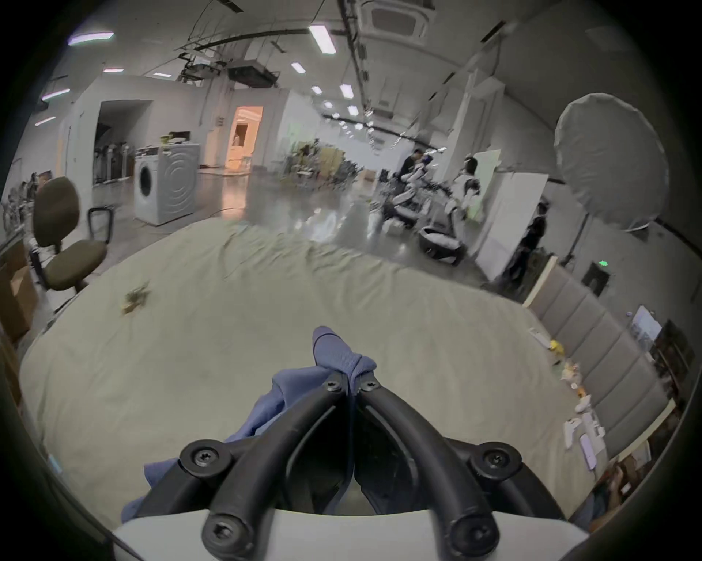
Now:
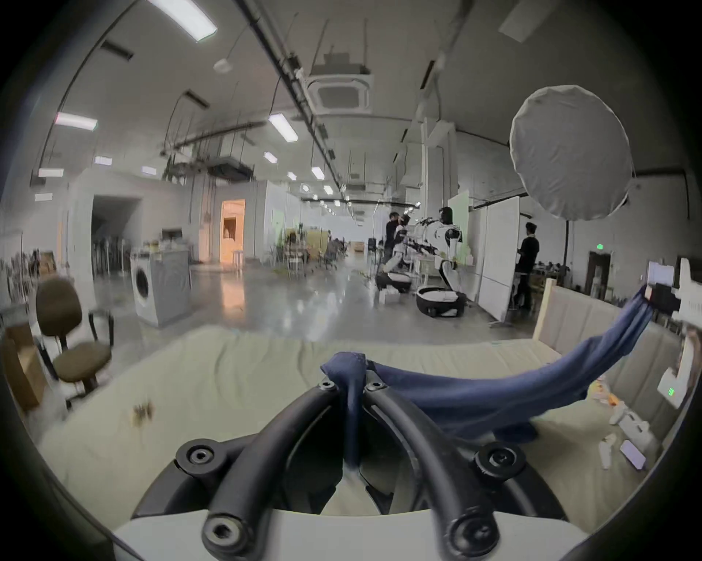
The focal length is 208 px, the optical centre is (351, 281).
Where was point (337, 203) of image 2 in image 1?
[358, 126]
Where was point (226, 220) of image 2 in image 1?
[238, 126]
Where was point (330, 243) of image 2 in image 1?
[343, 164]
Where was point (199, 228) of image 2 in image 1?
[208, 132]
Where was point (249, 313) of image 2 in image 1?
[250, 218]
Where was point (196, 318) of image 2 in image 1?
[196, 217]
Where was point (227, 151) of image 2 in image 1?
[253, 54]
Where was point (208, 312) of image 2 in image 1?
[208, 213]
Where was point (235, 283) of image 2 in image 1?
[238, 189]
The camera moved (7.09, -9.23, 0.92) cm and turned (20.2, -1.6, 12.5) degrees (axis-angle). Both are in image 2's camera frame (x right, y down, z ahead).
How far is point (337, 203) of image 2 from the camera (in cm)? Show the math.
Same point in image 1: (358, 126)
Lens distortion: too large to triangulate
Estimated depth ≈ 740.6 cm
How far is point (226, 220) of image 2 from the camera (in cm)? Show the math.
Same point in image 1: (238, 126)
Lens distortion: too large to triangulate
Estimated depth ≈ 658.6 cm
